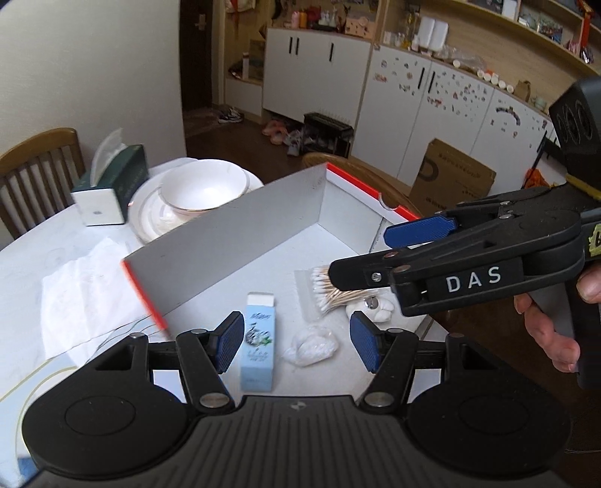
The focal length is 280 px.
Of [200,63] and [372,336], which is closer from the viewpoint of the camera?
[372,336]

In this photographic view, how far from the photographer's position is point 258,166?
198.3 cm

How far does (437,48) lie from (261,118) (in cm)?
170.3

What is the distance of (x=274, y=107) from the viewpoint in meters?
2.273

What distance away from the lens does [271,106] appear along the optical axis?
7.554ft

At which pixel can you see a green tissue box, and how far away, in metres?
(113, 188), 0.346 metres

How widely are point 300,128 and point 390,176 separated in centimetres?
91.3

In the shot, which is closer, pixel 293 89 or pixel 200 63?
pixel 293 89

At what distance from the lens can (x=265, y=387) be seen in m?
0.246

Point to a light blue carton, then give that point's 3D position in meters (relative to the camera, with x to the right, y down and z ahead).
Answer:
(257,338), at (-0.038, 0.085, 0.262)

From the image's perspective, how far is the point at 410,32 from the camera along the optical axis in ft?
4.567

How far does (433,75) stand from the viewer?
1292 mm

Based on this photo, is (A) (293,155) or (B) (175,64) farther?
(A) (293,155)

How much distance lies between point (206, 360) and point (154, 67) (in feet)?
4.045

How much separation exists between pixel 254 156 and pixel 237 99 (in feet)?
3.265

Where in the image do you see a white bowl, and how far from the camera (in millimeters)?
(205, 188), 369 millimeters

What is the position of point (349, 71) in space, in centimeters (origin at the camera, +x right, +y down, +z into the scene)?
(35.8, -123.5, 163.5)

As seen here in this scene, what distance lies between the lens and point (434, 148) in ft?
4.657

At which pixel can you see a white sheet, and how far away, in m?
(86,293), 0.296 m

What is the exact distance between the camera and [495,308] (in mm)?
1322

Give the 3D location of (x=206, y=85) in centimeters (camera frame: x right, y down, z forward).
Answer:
(-99.0, -178.4, 255.6)
